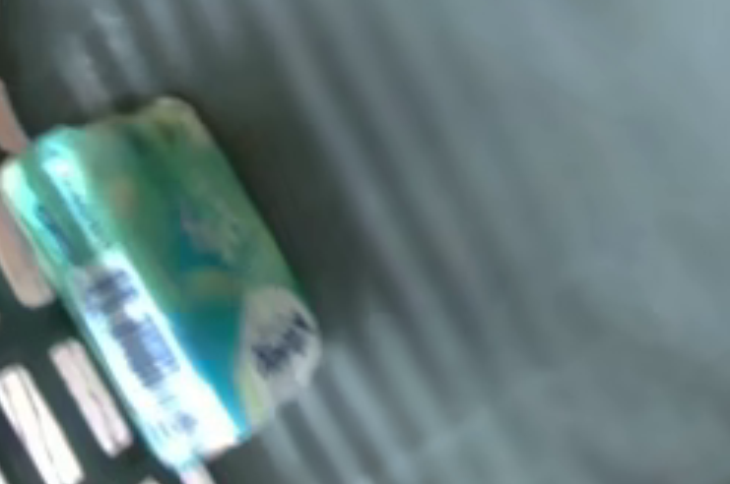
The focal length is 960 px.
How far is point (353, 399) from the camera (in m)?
0.256
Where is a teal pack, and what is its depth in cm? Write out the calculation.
Position in the image: (158, 252)
Edge pixels: (85, 128), (258, 427)
Apparent size = √((258 - 85)² + (427 - 128)²) = 345 px
Real size ≈ 7.2 cm
Depth = focal length × real size / apparent size = 960 × 7.2 / 345 = 20.0 cm
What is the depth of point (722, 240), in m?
0.251
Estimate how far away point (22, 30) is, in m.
0.232
